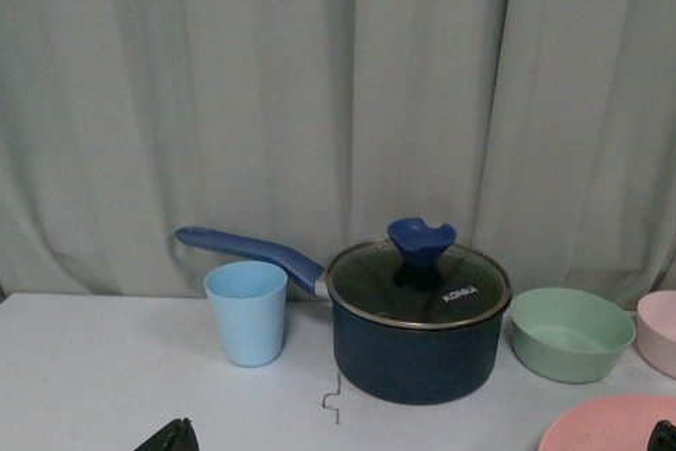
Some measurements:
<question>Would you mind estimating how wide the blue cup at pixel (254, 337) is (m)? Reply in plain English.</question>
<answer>That'd be about 0.063 m.</answer>
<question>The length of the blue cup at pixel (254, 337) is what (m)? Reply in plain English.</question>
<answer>Around 0.102 m, longest side.</answer>
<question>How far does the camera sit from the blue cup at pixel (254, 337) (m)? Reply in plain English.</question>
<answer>That's 0.519 m.</answer>
